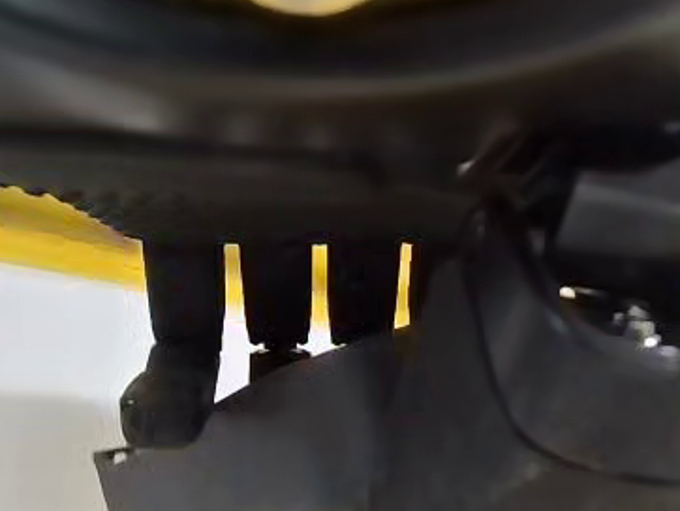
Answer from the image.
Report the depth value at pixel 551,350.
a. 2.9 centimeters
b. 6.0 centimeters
b
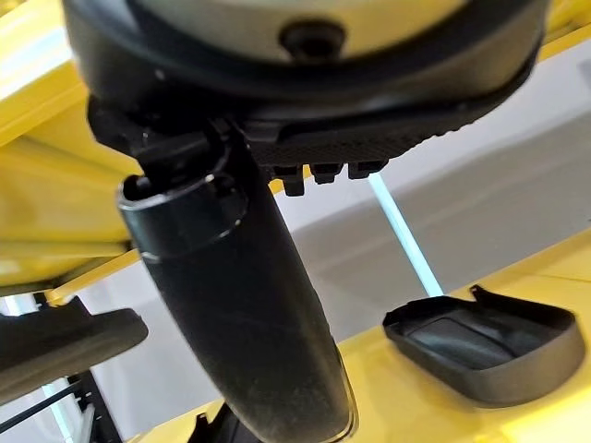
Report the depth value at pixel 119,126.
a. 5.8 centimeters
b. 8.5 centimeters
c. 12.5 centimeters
a
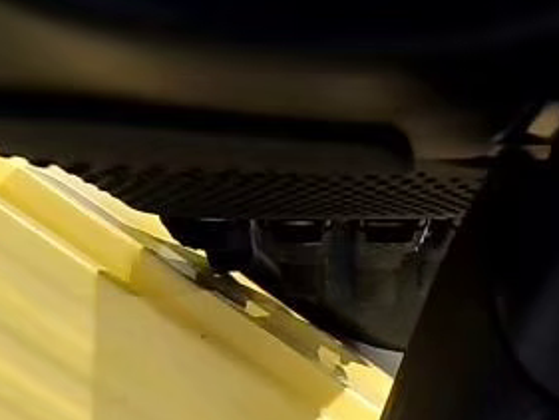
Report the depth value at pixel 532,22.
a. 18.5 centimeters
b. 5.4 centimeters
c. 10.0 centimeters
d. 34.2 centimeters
b
